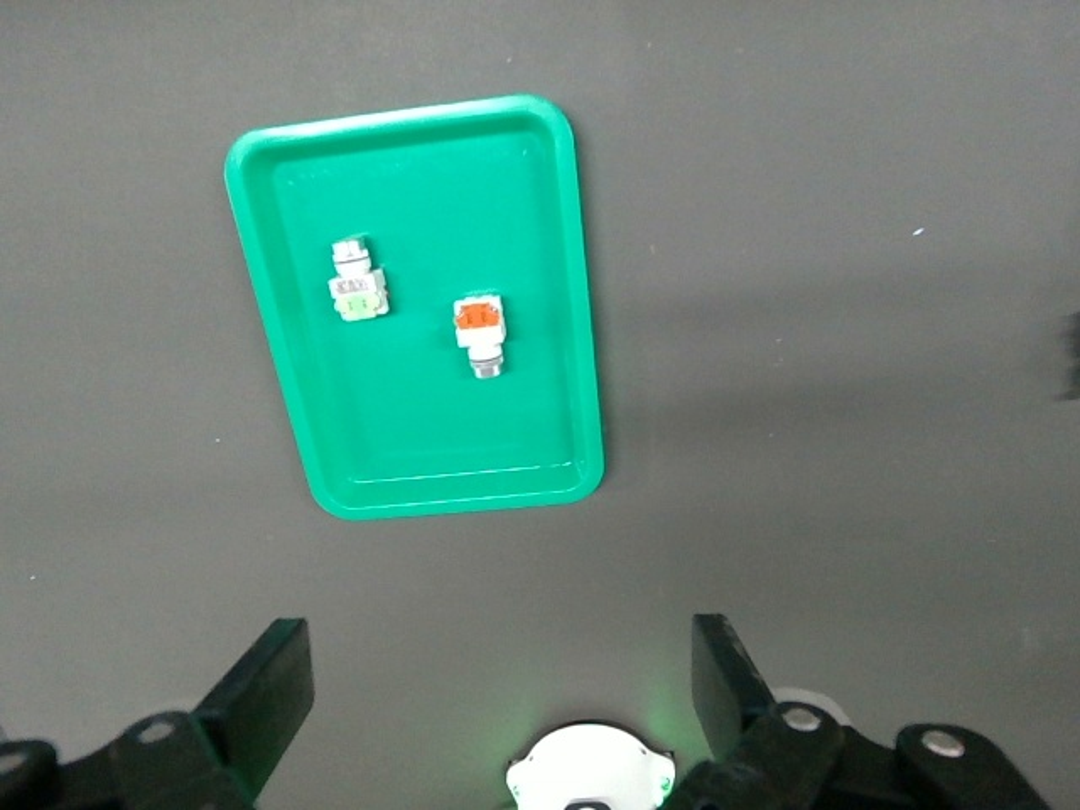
(1) How broad is the green tray near [441, 439]?
A. 63 mm
B. 266 mm
C. 129 mm
D. 547 mm
Solution: B
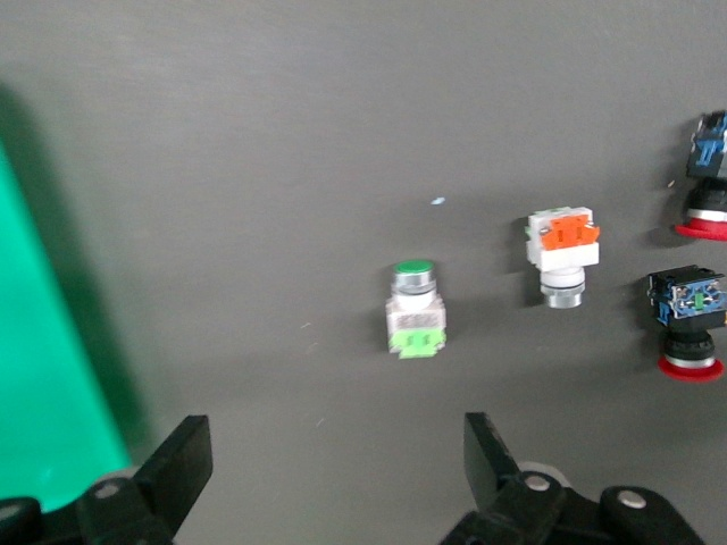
(2) How broad is the green-faced button near [417, 310]?
A. 20 mm
B. 28 mm
C. 39 mm
D. 14 mm
Solution: C
